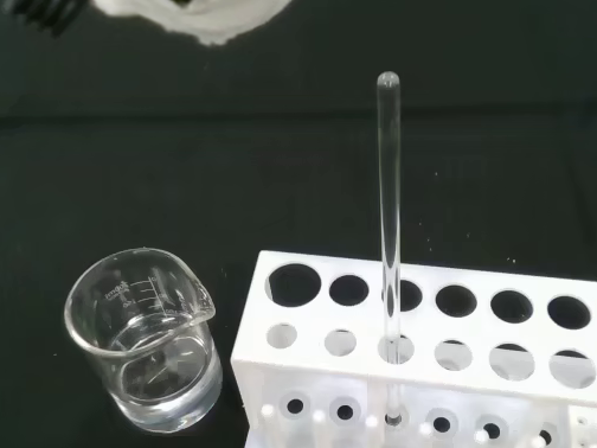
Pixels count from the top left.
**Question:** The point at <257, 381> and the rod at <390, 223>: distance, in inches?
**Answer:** 5.1 inches.

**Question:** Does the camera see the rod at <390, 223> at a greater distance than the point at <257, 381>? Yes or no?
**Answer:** No.

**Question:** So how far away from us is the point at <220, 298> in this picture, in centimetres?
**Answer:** 49.5 centimetres.

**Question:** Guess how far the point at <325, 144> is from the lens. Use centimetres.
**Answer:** 58.0 centimetres.

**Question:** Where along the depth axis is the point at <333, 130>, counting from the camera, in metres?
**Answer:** 0.589 metres.

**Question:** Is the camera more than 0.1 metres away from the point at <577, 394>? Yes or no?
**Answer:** Yes.

